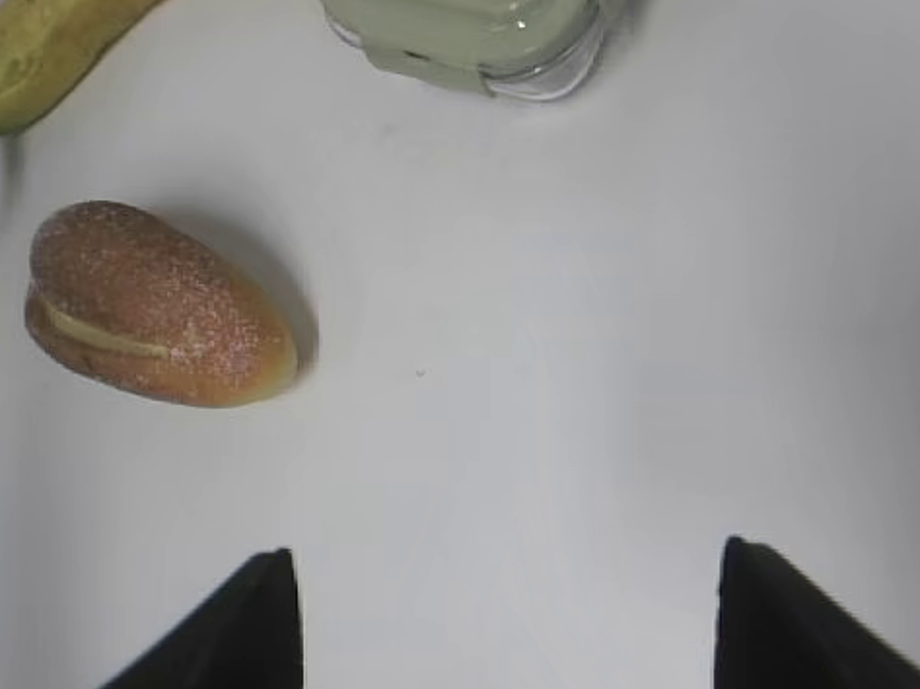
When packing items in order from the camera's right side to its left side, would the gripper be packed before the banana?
Yes.
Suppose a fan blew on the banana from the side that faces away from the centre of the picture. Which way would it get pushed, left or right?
Right.
